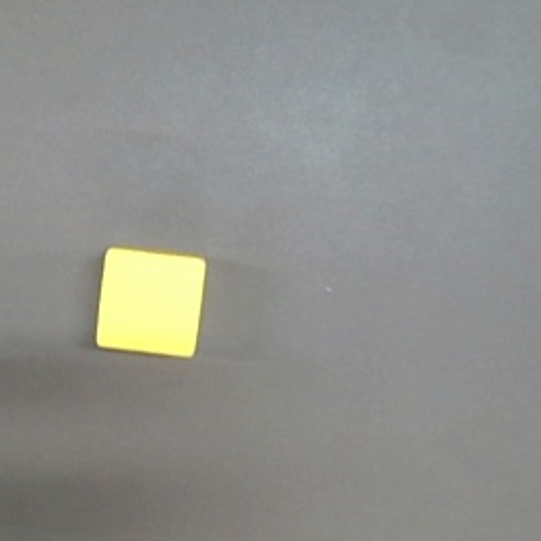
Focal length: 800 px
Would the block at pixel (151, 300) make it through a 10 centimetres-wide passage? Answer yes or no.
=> Yes
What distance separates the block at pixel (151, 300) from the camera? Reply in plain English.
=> Approximately 39.6 centimetres.
